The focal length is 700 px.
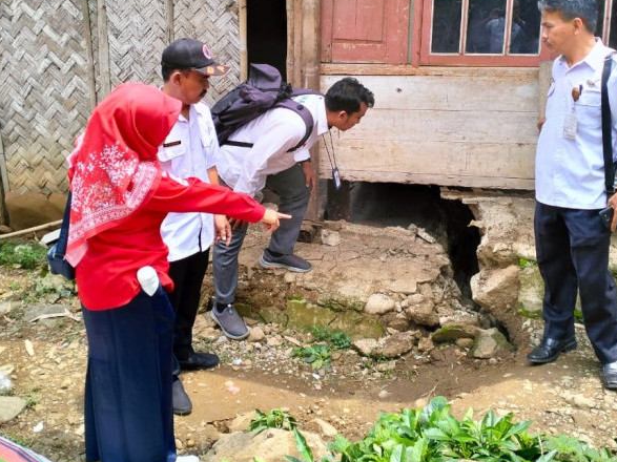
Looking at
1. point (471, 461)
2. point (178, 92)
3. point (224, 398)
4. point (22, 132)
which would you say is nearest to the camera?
point (471, 461)

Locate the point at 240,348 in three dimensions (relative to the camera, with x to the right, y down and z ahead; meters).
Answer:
(-0.47, 0.80, 4.81)

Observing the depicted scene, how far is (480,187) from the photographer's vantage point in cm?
556

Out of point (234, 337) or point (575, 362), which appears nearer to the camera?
point (575, 362)

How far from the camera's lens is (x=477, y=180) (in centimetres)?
554

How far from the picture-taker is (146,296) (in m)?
2.81

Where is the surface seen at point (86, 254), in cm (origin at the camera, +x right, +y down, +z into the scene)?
(-86, 9, 275)

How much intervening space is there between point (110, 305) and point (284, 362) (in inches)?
83.2

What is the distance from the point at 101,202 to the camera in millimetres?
2630

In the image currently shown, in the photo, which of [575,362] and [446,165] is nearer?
[575,362]

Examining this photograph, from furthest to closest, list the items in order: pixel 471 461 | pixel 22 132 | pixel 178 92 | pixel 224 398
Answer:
pixel 22 132, pixel 224 398, pixel 178 92, pixel 471 461

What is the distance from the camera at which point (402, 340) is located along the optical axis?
4735 mm

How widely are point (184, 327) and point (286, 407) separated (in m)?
0.76

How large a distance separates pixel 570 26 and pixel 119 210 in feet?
7.50

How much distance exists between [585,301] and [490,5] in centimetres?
261

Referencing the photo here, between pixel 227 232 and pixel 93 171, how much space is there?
4.37 feet

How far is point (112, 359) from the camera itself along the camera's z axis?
284 centimetres

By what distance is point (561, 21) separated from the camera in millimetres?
3352

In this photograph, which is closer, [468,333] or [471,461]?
[471,461]

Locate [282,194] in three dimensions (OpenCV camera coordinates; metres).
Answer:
(-0.18, -0.26, 4.94)

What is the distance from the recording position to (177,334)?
4118 millimetres

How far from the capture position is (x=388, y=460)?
2.26 m

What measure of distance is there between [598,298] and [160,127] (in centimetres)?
238
